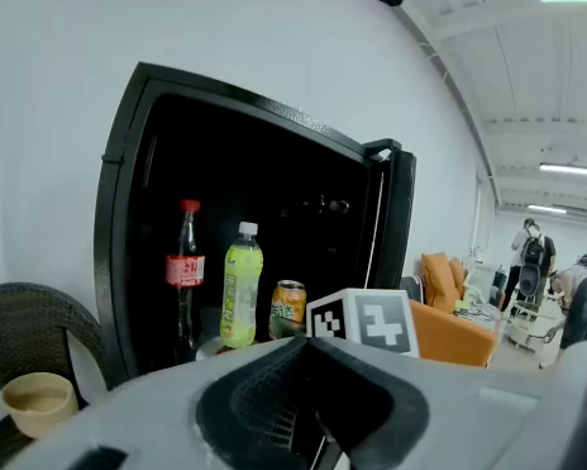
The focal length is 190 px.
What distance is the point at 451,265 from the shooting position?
5.414ft

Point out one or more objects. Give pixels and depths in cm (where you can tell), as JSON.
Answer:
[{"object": "cup", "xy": [38, 399]}, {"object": "can", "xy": [287, 308], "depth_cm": 33.3}]

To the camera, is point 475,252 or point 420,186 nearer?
point 420,186

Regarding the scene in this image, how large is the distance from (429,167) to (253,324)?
159.9 centimetres

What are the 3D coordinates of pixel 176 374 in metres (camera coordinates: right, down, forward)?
(-0.049, 0.056, 0.061)

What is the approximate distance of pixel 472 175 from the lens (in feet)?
6.811

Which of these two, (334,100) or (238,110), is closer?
(238,110)

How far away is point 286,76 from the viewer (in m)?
0.599

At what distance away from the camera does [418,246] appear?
4.117 feet

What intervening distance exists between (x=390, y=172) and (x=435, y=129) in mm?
1644

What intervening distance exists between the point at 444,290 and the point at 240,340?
56.39 inches

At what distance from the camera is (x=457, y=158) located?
5.349 ft

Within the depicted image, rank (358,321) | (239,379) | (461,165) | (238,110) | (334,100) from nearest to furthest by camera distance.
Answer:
1. (239,379)
2. (358,321)
3. (238,110)
4. (334,100)
5. (461,165)

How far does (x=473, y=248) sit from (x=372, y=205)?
12.117 feet

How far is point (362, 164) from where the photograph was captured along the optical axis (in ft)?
0.961

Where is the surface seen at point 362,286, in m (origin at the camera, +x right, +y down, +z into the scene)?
(0.121, 0.091, 0.316)

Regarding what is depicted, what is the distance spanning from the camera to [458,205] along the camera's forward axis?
1.763 m

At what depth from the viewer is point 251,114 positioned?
0.202 metres
